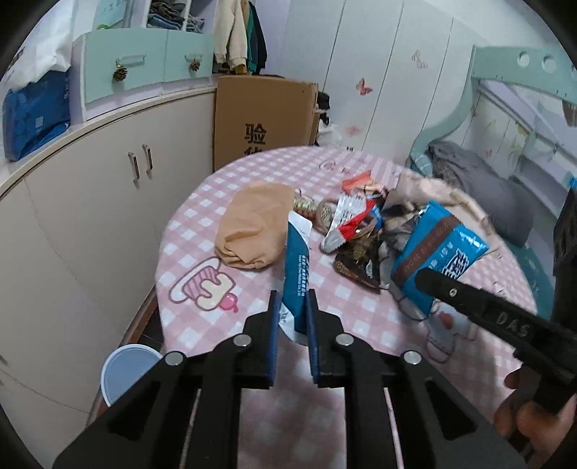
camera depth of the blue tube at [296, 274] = 13.5 centimetres
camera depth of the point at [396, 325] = 15.5 centimetres
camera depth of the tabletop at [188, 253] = 17.8 centimetres
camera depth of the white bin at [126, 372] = 45.9 centimetres
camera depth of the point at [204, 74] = 80.2 centimetres
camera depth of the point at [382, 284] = 17.8 centimetres
